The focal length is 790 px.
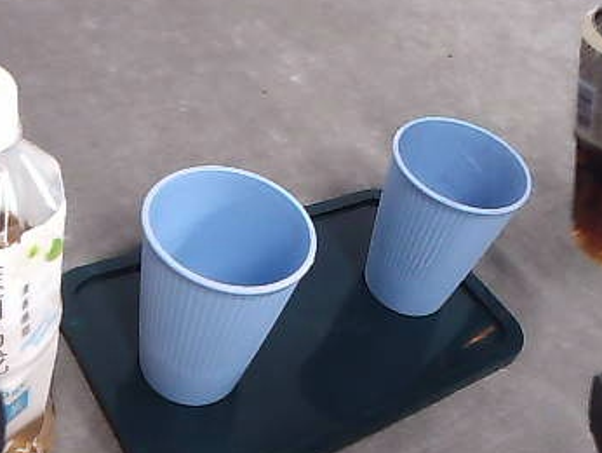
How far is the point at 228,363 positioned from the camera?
15.55 inches

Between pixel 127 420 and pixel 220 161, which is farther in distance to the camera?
pixel 220 161

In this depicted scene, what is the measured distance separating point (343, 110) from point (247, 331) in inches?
13.38

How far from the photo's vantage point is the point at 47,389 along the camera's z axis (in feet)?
1.103

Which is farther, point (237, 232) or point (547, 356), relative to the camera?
point (547, 356)

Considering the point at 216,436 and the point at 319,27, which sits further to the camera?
the point at 319,27

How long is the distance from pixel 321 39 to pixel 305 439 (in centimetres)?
43.5

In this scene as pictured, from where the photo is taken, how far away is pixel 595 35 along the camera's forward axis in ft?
1.332

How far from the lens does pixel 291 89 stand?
2.218 feet

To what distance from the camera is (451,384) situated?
478mm

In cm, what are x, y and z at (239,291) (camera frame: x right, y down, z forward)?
(-2.7, 2.9, 34.5)

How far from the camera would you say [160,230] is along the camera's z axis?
15.34 inches

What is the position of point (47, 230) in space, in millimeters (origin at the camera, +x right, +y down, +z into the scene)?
(-86, 1, 270)

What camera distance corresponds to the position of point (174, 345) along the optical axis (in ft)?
1.262

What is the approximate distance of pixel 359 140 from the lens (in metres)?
0.649

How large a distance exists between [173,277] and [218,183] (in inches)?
2.81

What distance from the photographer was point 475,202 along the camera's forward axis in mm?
498

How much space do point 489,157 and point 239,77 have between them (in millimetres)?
261

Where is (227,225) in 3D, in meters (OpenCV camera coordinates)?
(-0.039, 0.000, 0.416)

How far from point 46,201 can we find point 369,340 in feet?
0.882

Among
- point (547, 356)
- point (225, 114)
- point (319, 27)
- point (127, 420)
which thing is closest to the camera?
point (127, 420)

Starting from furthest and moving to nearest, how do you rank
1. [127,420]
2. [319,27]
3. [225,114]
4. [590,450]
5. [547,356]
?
1. [319,27]
2. [225,114]
3. [547,356]
4. [590,450]
5. [127,420]

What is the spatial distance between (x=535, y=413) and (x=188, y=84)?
0.363 m
